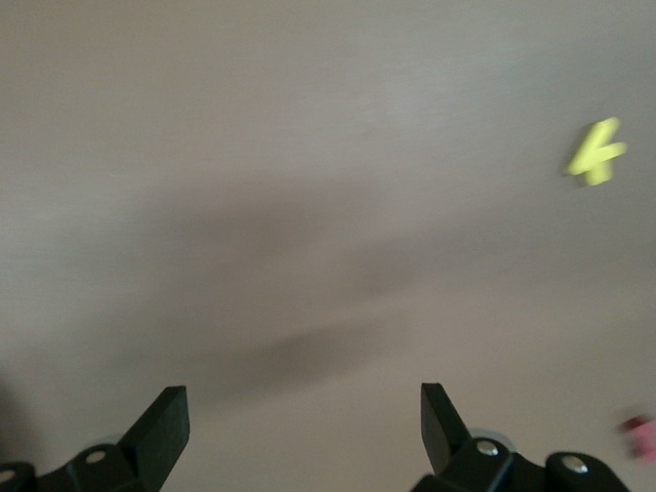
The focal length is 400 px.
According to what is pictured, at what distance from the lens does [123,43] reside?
215 millimetres

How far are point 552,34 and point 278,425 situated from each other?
29.5 centimetres

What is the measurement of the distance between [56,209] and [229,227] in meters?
0.100

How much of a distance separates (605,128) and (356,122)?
14.7 centimetres

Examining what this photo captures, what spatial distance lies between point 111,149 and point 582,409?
0.351m

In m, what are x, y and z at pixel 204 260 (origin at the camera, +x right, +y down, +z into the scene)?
(-0.076, 0.008, 0.241)

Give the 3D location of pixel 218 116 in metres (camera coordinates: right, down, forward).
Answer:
(-0.063, -0.075, 0.225)

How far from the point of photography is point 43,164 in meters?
0.225

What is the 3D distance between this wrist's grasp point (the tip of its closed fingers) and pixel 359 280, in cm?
9.8

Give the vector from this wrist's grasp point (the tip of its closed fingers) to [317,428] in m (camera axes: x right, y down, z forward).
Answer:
(0.002, 0.063, 0.103)

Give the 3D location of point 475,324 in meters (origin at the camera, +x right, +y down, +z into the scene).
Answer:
(0.095, 0.050, 0.258)

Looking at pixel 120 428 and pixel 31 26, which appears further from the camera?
pixel 120 428

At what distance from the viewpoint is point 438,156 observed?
0.236 m

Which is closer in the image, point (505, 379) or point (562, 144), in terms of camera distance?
point (562, 144)

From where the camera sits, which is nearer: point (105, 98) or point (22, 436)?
point (105, 98)

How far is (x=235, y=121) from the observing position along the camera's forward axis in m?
0.226

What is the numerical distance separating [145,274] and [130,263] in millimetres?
10

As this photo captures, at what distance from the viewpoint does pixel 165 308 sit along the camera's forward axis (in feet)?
0.804

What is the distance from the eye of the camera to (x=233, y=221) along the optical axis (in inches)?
9.33

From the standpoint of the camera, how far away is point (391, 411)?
268mm

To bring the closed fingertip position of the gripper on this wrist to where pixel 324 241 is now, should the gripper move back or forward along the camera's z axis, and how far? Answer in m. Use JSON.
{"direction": "forward", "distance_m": 0.078}

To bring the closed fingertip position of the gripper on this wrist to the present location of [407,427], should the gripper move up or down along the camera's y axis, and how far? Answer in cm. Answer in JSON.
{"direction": "down", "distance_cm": 6.4}

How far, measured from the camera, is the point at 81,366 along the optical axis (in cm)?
24.9

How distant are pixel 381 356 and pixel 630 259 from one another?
0.174 m

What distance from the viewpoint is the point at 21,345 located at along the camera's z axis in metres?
0.245
